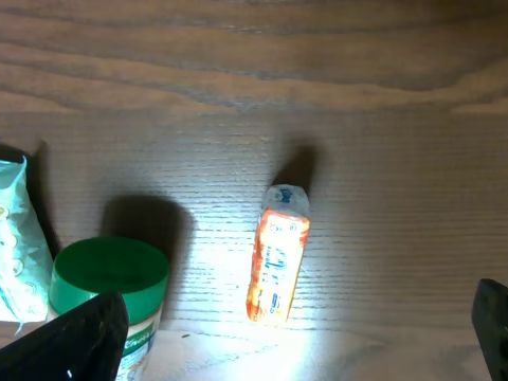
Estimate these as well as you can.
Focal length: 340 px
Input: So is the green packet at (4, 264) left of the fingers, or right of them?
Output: left
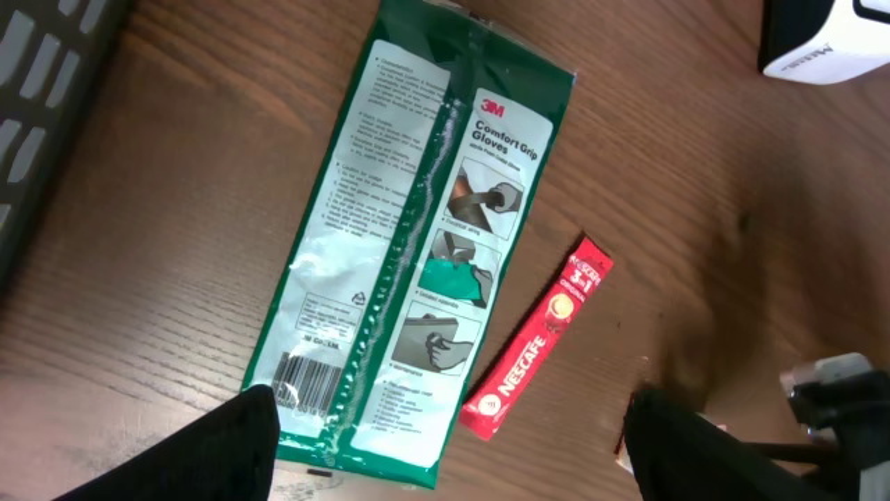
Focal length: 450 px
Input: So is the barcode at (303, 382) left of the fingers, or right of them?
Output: left
